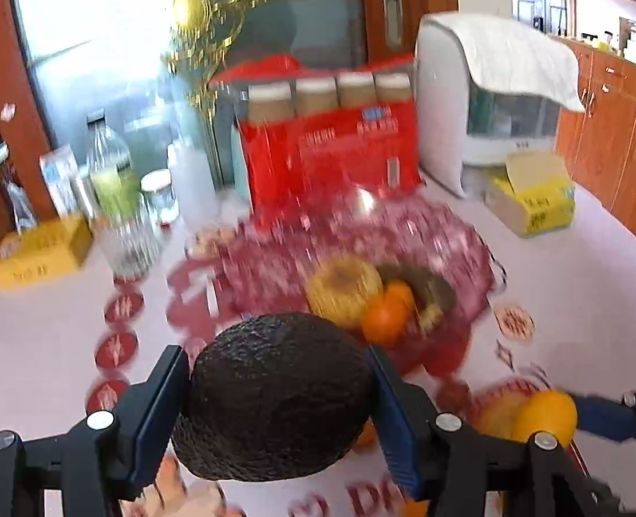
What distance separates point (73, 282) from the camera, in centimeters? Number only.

42.0

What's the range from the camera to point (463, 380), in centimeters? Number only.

29.9

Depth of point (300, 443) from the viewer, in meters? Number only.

0.088

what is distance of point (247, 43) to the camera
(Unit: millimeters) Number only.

499

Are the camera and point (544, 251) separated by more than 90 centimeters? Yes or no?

No

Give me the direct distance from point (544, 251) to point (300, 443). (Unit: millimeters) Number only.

493

